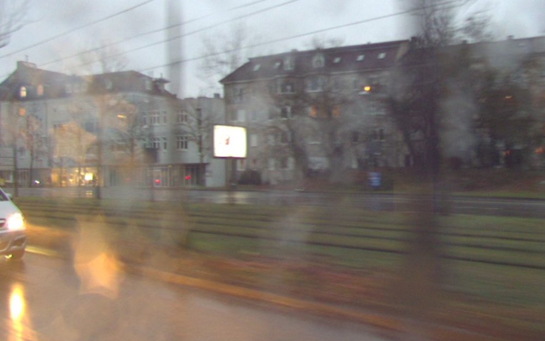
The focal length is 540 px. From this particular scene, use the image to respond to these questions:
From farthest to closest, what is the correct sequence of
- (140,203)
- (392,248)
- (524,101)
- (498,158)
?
(498,158) → (524,101) → (140,203) → (392,248)

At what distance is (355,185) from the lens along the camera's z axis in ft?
119

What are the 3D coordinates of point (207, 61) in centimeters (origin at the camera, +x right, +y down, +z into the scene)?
(-274, -455, 2344)

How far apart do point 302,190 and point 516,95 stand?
54.3ft

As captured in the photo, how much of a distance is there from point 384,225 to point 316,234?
281cm

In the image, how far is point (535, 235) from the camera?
11.1 meters

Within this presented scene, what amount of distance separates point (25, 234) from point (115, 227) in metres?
2.57

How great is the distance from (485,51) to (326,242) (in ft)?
94.9

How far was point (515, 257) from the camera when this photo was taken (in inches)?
326

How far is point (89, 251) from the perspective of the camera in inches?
384

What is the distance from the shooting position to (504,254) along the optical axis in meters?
8.40

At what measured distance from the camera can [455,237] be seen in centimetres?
1114

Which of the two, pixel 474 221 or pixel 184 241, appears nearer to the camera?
pixel 184 241

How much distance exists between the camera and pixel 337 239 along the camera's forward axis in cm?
1121

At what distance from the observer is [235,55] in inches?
905

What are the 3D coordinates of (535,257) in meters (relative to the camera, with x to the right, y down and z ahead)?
(4.18, 1.34, 8.26)

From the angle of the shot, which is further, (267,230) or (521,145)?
(521,145)

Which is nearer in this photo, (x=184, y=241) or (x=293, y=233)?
(x=184, y=241)

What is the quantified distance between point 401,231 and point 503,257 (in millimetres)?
4427

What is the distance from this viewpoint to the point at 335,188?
120 feet

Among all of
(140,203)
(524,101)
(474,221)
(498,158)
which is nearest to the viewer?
(474,221)

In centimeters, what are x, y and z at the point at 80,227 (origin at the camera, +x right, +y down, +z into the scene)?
(-512, 149, 1517)

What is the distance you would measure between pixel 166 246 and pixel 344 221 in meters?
7.38
